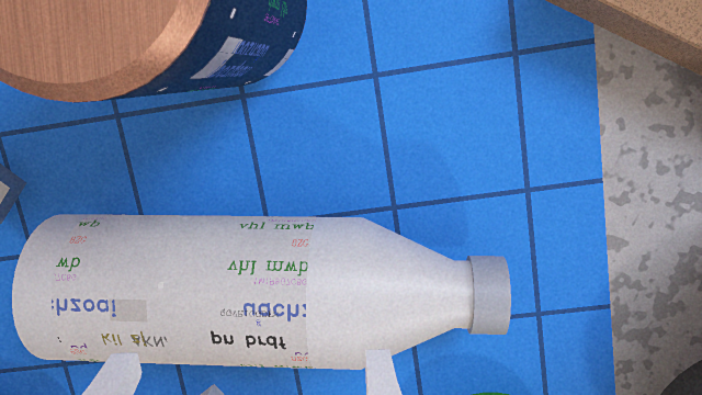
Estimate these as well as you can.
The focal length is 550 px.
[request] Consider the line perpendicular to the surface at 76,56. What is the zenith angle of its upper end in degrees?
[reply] 0
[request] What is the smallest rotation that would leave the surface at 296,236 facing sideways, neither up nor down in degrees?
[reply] 26
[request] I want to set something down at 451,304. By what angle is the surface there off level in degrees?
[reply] 25
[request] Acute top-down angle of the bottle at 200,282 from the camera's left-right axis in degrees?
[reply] 1
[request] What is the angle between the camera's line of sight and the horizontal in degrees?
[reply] 76
